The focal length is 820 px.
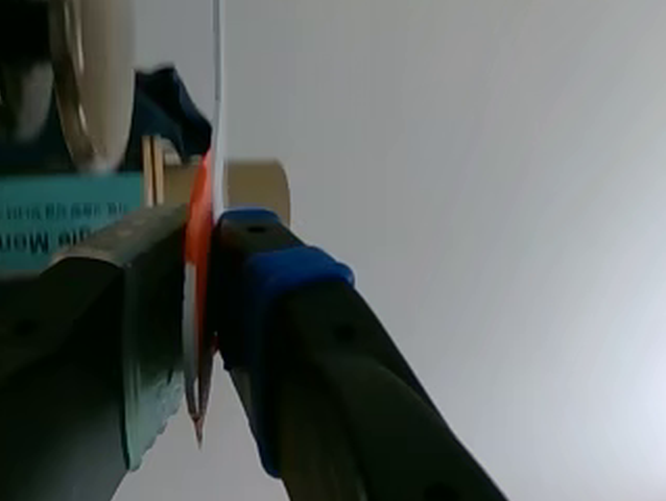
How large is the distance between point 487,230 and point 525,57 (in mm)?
306

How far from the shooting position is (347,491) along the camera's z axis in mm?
72

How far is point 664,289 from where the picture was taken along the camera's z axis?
4.552 ft

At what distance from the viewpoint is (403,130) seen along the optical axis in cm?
110.7

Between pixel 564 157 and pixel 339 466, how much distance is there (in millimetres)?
1145

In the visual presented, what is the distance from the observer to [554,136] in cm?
113.6

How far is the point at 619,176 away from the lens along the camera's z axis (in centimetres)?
119.8

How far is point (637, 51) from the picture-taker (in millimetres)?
1047

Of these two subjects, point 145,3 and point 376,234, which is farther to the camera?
point 376,234

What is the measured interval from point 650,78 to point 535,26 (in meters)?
0.19

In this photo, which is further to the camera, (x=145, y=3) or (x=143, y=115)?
(x=145, y=3)

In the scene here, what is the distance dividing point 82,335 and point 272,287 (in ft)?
0.08

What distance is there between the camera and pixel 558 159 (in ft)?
3.83

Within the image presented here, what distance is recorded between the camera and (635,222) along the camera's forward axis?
1.27m

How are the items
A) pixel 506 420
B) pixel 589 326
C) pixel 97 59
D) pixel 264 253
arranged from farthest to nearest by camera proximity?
pixel 506 420, pixel 589 326, pixel 97 59, pixel 264 253

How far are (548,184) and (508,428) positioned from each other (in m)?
0.66

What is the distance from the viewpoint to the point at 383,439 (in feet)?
0.24

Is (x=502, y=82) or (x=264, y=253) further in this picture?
(x=502, y=82)

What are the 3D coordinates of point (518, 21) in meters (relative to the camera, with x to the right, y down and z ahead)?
(0.226, -0.280, 1.001)

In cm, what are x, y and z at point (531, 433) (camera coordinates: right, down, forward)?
(39.7, 36.7, 168.6)

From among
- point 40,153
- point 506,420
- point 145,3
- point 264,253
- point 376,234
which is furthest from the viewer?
point 506,420

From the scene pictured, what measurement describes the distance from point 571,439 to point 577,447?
0.142 ft

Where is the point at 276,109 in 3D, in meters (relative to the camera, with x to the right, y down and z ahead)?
(-0.074, -0.184, 1.059)
